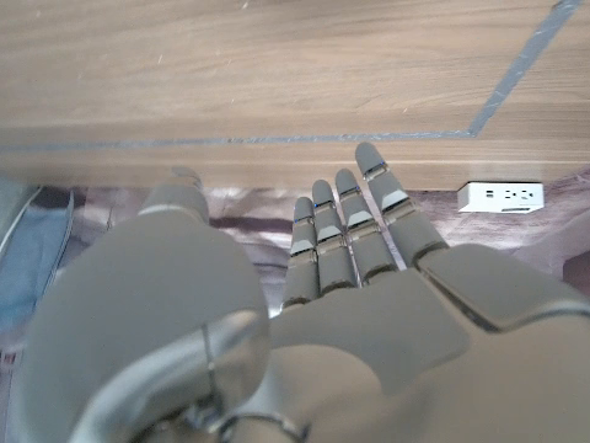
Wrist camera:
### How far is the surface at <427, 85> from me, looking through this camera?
Around 11.4 in

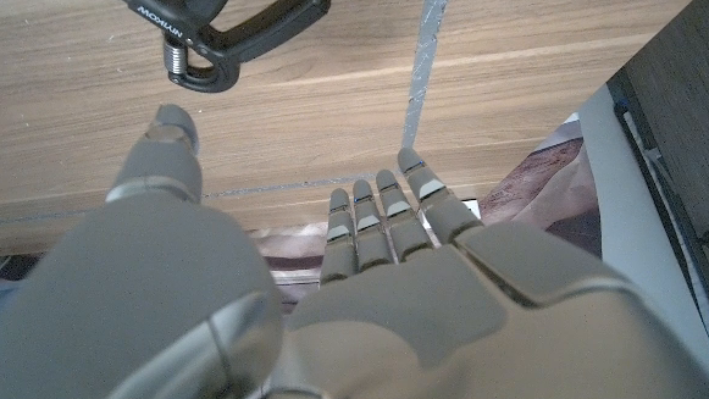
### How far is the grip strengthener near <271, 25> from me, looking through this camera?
Around 7.9 in

